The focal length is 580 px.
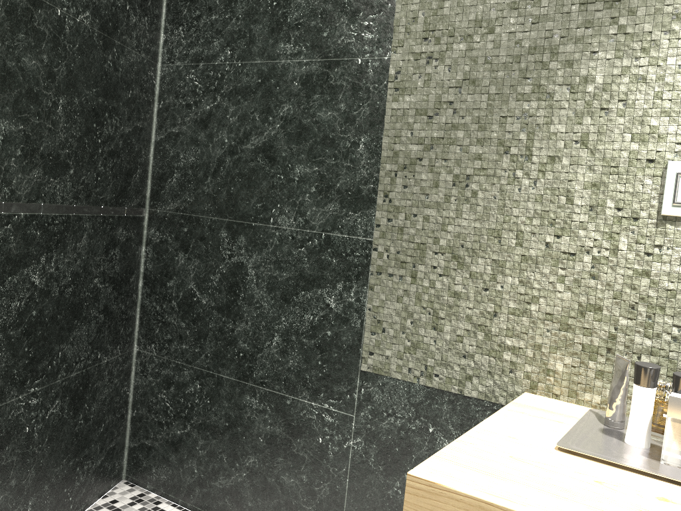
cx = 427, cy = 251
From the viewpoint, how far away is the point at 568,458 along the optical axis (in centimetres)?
112

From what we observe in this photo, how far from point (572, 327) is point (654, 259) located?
0.86 feet

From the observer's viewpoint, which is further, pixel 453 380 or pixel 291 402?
pixel 291 402

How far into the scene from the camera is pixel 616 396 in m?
1.31

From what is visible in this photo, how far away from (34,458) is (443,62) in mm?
1688

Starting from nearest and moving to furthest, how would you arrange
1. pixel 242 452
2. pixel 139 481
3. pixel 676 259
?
pixel 676 259
pixel 242 452
pixel 139 481

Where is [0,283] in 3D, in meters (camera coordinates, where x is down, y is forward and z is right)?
(0.09, 1.52, -1.12)

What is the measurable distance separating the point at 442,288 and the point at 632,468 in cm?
73

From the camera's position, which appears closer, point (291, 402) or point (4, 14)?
point (4, 14)

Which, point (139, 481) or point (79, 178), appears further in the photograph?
point (139, 481)

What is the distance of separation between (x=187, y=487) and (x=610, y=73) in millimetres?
1994

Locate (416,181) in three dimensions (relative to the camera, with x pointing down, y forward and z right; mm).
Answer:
(-204, 1697, -32)

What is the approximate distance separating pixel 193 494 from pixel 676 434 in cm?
1157

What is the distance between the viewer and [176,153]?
2.17 metres

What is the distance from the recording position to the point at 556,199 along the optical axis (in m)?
1.51

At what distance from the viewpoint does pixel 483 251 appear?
1602 millimetres

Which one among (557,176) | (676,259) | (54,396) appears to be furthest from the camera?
(54,396)

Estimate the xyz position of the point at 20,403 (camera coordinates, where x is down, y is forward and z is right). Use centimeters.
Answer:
(43, 165, -116)

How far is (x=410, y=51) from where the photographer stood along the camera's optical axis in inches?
67.3

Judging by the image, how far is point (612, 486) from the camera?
3.32 ft

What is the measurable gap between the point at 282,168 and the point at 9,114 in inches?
29.2

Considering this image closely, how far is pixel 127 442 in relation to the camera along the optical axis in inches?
90.2

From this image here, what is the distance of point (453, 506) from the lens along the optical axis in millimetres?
936
